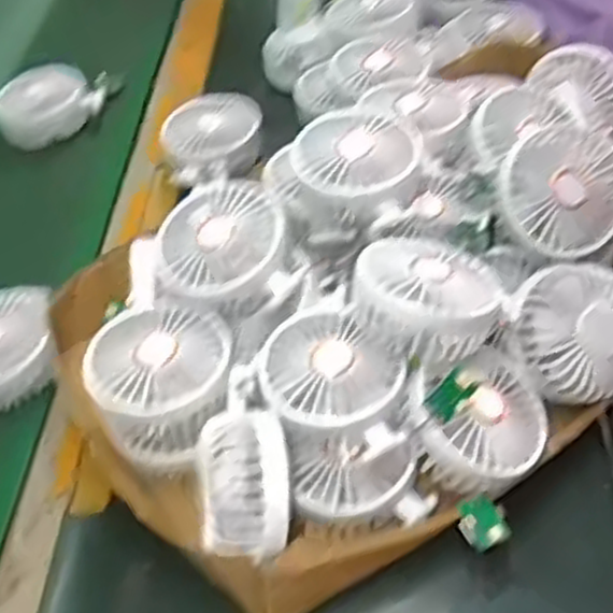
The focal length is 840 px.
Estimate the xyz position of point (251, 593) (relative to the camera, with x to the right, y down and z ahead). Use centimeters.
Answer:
(-3.0, 16.0, 48.2)

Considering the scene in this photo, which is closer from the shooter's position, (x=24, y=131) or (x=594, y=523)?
(x=594, y=523)

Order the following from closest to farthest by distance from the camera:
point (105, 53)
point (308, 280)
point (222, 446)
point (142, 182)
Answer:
point (222, 446) → point (308, 280) → point (142, 182) → point (105, 53)

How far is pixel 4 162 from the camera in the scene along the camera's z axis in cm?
84.8

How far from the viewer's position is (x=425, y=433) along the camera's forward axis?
1.572 ft

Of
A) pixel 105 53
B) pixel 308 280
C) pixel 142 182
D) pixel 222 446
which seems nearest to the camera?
pixel 222 446

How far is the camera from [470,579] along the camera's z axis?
1.690 feet

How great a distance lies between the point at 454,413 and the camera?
0.472 m

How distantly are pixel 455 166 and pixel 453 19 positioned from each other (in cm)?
31.5

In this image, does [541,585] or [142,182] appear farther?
[142,182]

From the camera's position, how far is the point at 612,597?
0.483 meters

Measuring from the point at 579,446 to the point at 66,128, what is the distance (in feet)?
1.899

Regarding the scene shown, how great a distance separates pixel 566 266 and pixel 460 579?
20.3 centimetres

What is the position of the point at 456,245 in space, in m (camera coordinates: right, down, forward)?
(0.100, -0.040, 0.550)

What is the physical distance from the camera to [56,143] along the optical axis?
2.784 feet

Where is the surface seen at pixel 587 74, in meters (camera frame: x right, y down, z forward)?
(0.231, -0.190, 0.667)

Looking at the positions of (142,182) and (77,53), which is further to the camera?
(77,53)

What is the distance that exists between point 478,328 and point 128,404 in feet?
0.685

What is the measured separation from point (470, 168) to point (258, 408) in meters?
0.231

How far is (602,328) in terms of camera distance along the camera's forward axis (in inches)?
19.90

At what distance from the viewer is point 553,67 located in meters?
0.682

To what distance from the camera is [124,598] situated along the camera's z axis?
1.714ft

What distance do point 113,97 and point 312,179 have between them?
403 millimetres
